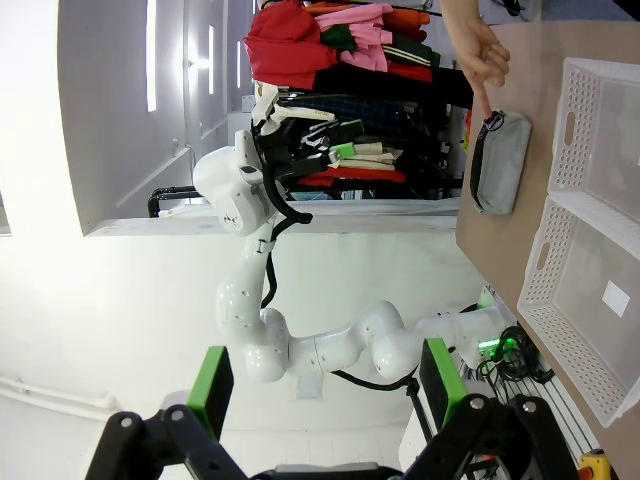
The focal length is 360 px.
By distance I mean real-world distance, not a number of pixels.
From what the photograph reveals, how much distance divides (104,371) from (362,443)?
2097 mm

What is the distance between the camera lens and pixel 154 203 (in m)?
2.04

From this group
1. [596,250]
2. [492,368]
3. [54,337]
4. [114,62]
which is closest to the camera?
[596,250]

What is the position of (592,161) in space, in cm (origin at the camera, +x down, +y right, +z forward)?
(-13.1, 41.8, 44.1)

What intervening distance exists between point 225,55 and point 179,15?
226.0 cm

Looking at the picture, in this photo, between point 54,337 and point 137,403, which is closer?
point 54,337

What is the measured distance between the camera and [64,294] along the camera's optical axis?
203.1cm

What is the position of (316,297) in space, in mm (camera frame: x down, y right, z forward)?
(288, -31, 2025)

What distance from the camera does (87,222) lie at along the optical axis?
6.206 ft

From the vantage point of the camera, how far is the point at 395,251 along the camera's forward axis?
1932mm

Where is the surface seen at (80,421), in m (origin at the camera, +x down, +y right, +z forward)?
(1.720, -2.368, 2.704)

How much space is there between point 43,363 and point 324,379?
2.47m

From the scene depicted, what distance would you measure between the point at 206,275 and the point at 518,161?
1691 mm

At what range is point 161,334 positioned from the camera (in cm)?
215.3

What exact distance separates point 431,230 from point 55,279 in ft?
7.88

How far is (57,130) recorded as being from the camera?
5.008 ft

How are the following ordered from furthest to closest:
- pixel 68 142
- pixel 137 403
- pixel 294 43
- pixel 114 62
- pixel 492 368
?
pixel 137 403, pixel 114 62, pixel 68 142, pixel 294 43, pixel 492 368

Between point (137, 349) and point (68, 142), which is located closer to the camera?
point (68, 142)

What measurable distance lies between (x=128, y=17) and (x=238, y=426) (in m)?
3.27

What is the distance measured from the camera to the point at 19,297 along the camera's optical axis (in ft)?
6.72

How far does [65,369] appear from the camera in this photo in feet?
7.92

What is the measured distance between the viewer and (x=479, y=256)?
845 millimetres

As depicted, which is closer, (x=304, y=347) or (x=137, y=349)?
(x=304, y=347)
